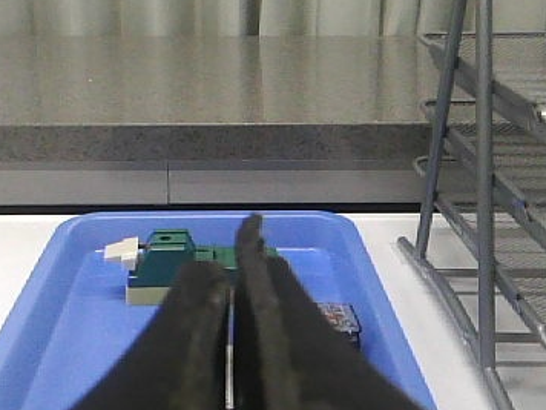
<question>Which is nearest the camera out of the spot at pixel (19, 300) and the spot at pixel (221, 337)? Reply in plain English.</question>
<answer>The spot at pixel (221, 337) sits closer.</answer>
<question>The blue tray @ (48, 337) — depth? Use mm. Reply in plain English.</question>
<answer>Its depth is about 530 mm.</answer>
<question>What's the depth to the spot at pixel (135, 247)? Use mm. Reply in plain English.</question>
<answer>Its depth is about 587 mm.</answer>
